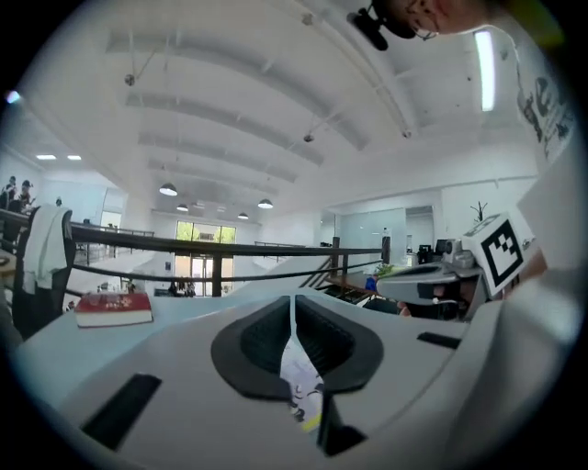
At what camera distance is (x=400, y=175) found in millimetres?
2575

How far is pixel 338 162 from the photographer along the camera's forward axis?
4013 mm

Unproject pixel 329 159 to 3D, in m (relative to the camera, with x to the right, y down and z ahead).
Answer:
(1.183, -2.367, 4.145)

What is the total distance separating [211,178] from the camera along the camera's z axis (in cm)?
468.1

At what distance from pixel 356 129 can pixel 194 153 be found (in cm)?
455.5

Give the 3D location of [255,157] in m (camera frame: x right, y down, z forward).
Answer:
(-1.244, -2.486, 4.227)

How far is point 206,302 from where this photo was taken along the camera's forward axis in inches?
21.43

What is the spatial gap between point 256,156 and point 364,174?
3.36 metres

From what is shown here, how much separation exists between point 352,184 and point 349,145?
1114 millimetres

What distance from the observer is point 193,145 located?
3280 millimetres

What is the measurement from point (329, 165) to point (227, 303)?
4761 millimetres

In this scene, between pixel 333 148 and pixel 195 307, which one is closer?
pixel 195 307

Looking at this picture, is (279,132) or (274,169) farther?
(274,169)

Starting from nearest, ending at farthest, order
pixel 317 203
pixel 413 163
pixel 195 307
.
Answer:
pixel 195 307 → pixel 413 163 → pixel 317 203

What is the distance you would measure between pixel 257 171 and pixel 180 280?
471.4cm

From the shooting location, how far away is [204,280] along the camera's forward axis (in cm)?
77.5

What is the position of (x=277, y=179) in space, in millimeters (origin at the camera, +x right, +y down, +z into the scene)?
(-669, -2172, 5527)

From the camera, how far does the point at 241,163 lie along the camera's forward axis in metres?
4.25

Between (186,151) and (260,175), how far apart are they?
8.997 feet

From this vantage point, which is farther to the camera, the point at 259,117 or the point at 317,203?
the point at 317,203

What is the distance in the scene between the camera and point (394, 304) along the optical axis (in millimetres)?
1096

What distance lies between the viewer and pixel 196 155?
11.652 feet

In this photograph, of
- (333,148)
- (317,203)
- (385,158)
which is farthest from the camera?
(317,203)
